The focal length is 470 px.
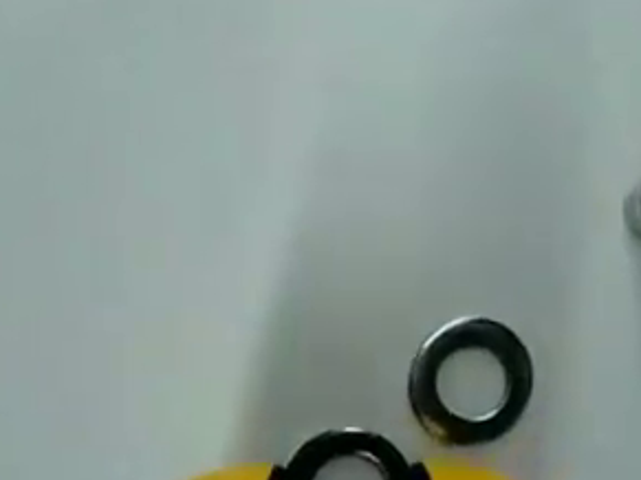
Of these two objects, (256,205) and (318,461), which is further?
(256,205)

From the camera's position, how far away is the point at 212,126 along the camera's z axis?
0.150m

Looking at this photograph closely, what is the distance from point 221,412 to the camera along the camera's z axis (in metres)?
0.131

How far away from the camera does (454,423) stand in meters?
0.122

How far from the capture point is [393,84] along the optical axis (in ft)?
0.488

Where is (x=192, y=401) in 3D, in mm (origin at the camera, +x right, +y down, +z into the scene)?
(-39, 49, 132)

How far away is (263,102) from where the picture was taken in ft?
0.494

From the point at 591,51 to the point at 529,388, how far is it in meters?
0.128

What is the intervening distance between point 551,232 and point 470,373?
5.2cm

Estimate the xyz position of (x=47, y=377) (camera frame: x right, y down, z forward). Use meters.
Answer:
(-0.095, 0.046, 0.137)

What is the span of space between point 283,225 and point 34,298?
94 mm

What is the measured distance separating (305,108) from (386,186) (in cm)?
3.7

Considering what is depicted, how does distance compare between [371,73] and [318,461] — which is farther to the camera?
[371,73]

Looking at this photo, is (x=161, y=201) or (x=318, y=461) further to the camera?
(x=161, y=201)

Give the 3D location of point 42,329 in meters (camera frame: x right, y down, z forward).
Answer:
(-0.097, 0.030, 0.140)

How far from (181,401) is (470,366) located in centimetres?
8.8

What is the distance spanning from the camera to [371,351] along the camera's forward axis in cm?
13.2

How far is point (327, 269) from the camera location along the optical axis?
0.452ft

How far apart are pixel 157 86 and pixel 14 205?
0.235 ft

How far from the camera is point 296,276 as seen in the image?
13.8 centimetres

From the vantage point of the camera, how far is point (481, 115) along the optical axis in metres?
0.145
